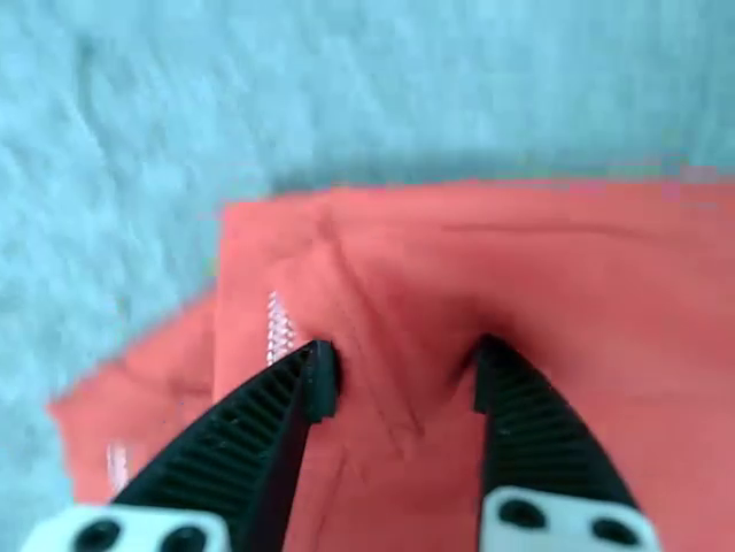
From the camera's viewpoint, the farther of the spot at pixel (532, 515) and the spot at pixel (234, 84) is the spot at pixel (234, 84).
The spot at pixel (457, 175) sits 132 millimetres from the camera.
Judging by eye, the spot at pixel (675, 320) is 131 millimetres from the camera.
